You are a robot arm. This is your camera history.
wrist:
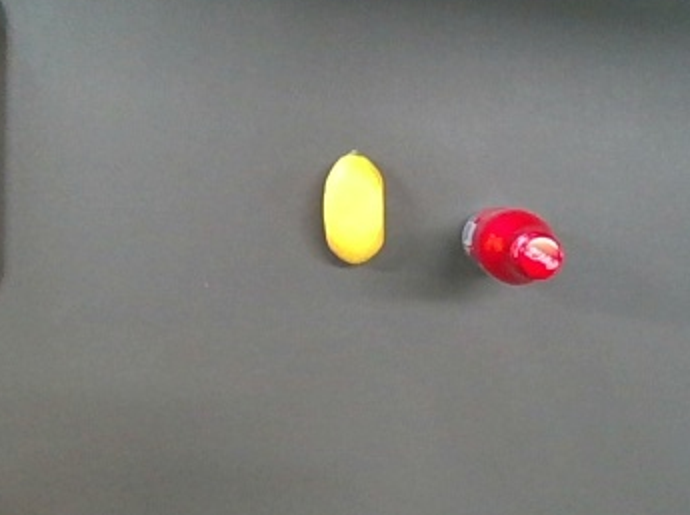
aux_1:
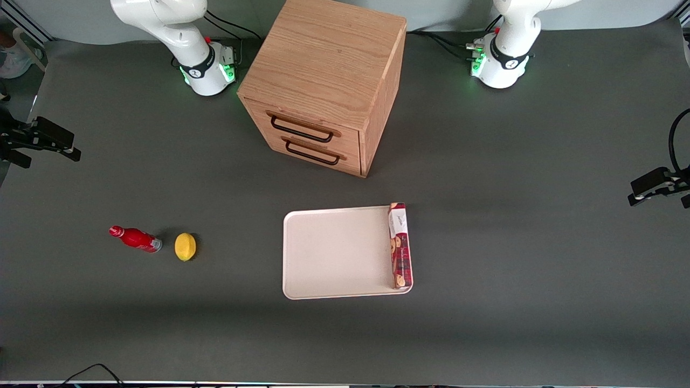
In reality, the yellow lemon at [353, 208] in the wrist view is 0.047 m wide.
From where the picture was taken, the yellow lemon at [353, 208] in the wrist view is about 0.576 m away.
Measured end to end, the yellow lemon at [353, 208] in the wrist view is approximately 0.087 m.
